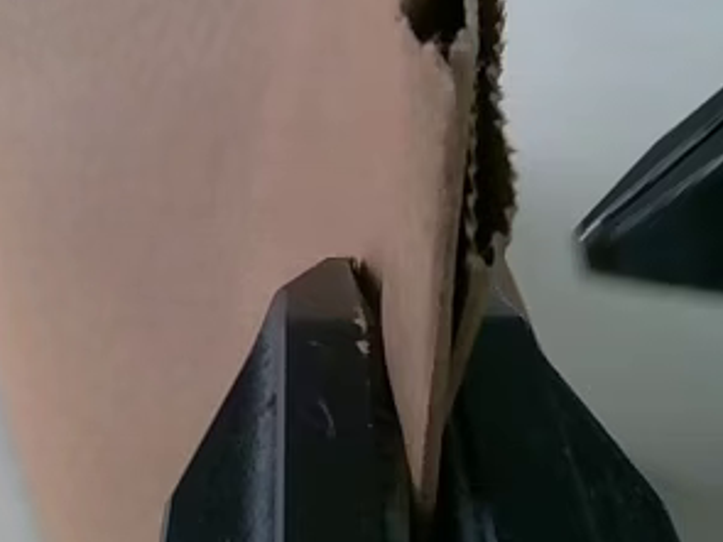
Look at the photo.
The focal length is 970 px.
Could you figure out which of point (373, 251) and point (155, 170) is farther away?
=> point (155, 170)
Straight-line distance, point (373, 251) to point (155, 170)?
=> 4 centimetres
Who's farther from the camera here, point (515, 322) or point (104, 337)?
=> point (104, 337)
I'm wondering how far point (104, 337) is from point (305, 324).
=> 7 centimetres
